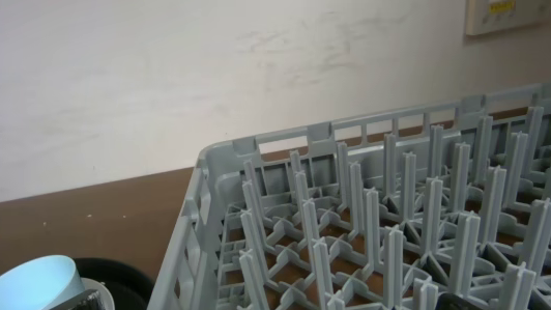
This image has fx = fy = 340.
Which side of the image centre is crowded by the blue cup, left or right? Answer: left
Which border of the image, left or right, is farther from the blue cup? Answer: right
